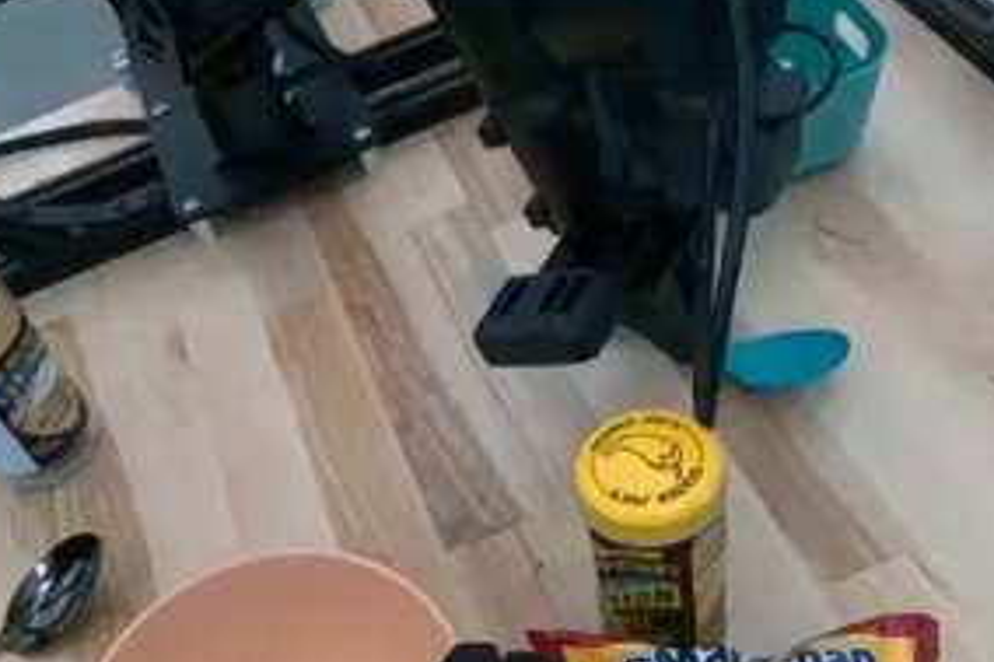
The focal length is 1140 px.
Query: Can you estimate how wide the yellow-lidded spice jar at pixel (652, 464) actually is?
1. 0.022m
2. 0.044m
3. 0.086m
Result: 2.
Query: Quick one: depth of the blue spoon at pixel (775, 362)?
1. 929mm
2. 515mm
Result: 2.
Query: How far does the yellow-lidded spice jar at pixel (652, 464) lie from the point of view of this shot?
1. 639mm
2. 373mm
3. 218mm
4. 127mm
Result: 2.
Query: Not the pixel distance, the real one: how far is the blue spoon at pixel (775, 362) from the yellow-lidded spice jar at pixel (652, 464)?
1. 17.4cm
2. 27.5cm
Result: 1.
